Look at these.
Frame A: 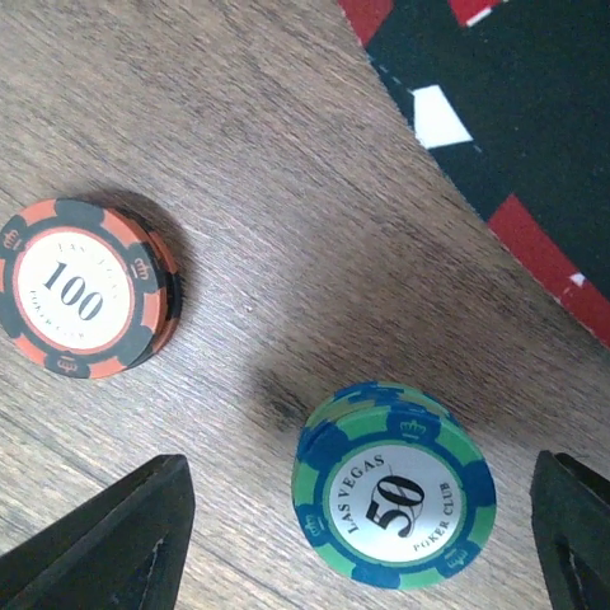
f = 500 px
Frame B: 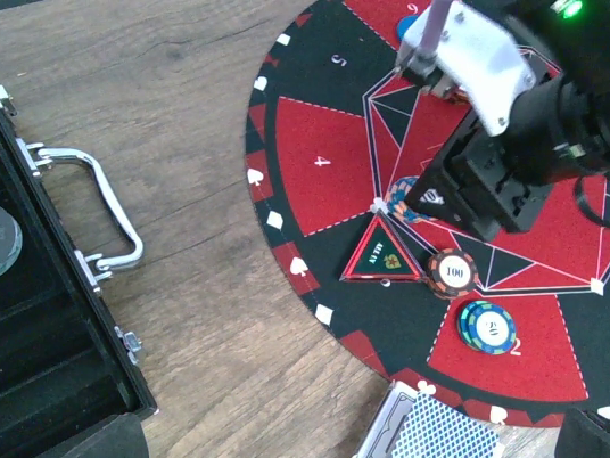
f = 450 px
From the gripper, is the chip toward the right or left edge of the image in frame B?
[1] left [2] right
[2]
